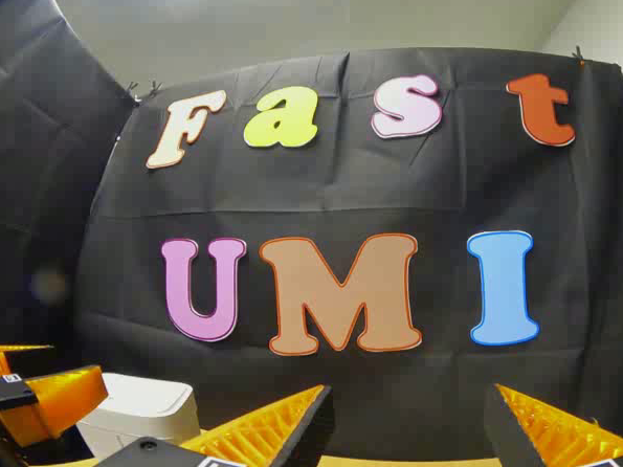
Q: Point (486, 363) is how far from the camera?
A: 619 millimeters
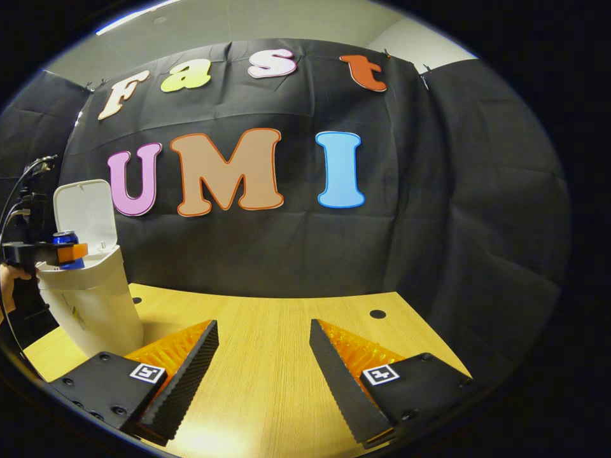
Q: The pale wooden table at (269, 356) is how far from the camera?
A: 389 millimeters
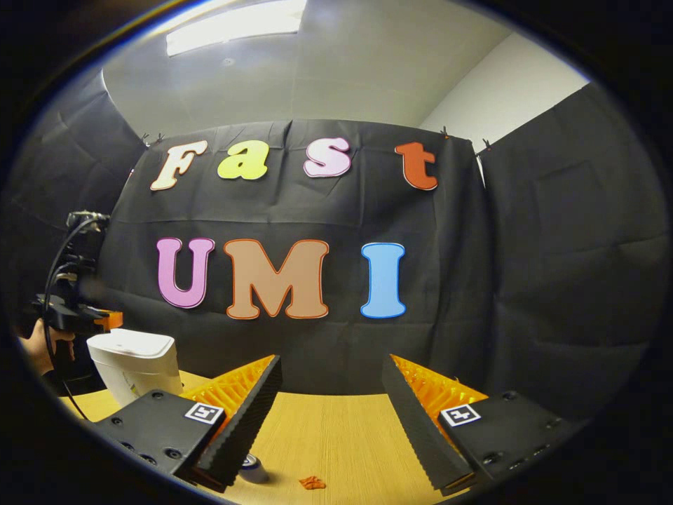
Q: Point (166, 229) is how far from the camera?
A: 769 millimeters
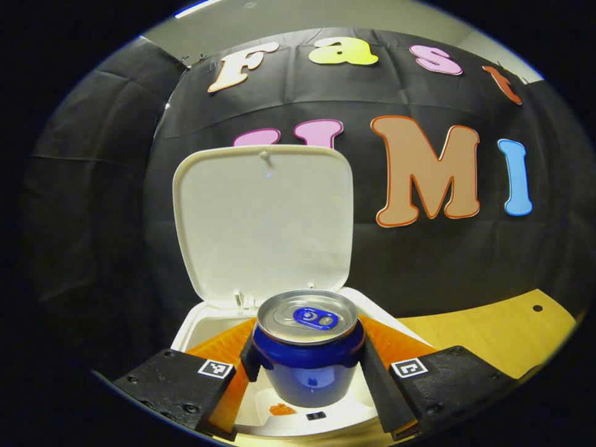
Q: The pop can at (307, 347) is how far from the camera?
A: 86 millimeters
